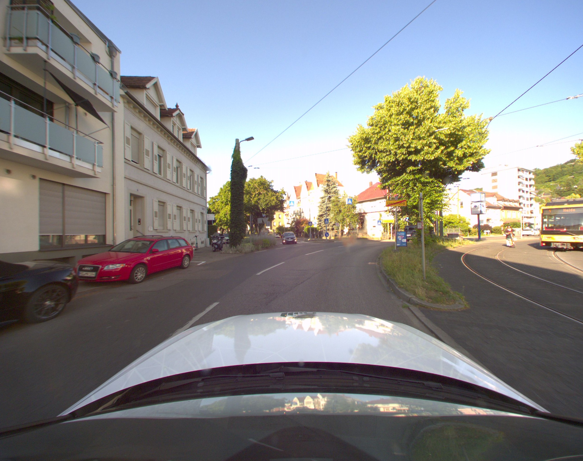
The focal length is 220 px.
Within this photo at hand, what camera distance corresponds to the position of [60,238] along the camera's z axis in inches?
315

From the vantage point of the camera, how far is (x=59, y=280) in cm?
432

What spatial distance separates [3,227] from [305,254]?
11012 millimetres

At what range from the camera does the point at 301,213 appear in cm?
7523

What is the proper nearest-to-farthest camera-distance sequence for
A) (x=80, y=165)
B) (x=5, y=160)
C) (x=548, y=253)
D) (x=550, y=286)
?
(x=550, y=286) < (x=5, y=160) < (x=80, y=165) < (x=548, y=253)

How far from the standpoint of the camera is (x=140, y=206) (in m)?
12.7

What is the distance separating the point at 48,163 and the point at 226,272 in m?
6.47

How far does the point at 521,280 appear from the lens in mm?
6358

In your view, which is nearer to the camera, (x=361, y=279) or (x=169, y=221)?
(x=361, y=279)

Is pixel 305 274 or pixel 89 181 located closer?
pixel 305 274

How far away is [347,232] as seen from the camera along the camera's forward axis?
46.3 metres

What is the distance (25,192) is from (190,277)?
18.5 feet

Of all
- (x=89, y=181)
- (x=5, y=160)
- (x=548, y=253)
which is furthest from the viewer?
(x=548, y=253)

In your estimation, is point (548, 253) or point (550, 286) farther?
point (548, 253)

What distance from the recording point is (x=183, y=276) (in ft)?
24.8

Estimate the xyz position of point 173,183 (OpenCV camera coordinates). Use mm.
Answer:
(-9124, -3364, 16310)

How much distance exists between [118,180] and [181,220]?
23.8 ft

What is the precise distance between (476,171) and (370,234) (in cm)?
2433

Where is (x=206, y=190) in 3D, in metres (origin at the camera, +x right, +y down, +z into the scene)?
(-9.62, -4.12, 23.66)

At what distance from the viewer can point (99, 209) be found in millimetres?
9772

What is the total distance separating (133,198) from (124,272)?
25.7 feet

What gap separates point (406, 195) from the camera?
614 inches

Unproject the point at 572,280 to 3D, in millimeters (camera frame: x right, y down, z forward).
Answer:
(7875, 1439, 6205)
